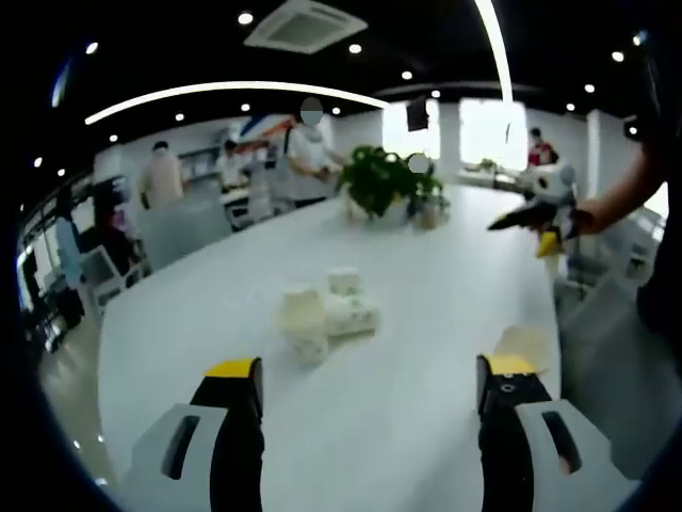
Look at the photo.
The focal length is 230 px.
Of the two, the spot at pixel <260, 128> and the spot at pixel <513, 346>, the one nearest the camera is the spot at pixel <513, 346>.
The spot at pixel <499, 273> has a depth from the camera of 0.49 m.
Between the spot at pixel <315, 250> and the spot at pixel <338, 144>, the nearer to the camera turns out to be the spot at pixel <315, 250>.
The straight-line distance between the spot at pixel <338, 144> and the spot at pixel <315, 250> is 5.86 m.
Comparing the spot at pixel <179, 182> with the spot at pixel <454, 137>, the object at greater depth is the spot at pixel <454, 137>.
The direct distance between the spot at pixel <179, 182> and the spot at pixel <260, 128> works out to 3.63 m.
